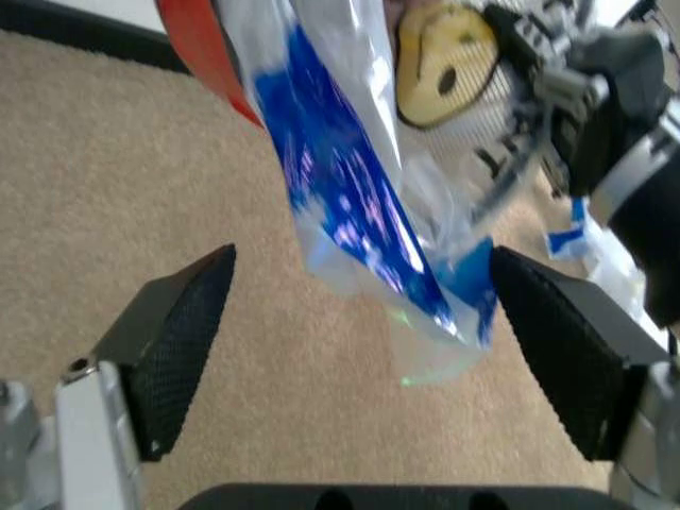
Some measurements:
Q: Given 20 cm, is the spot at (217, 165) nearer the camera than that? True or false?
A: False
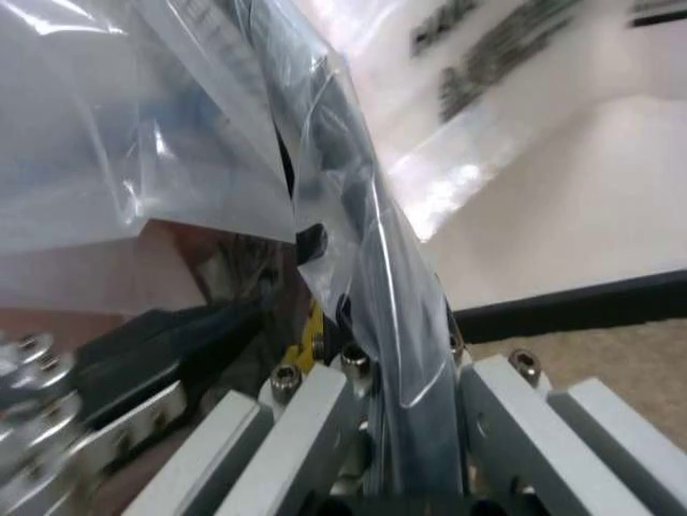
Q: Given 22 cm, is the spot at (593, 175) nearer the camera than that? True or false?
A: False
